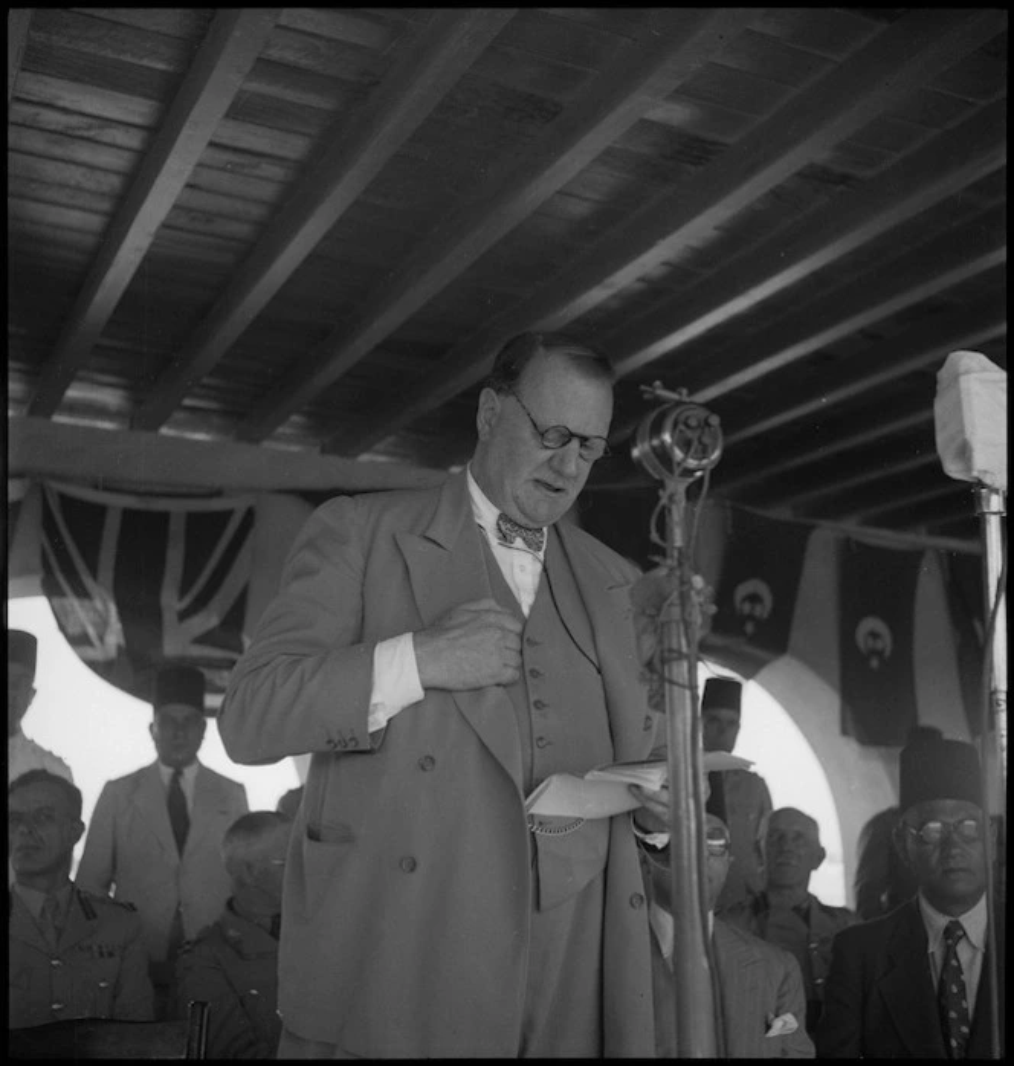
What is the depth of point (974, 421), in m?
2.186
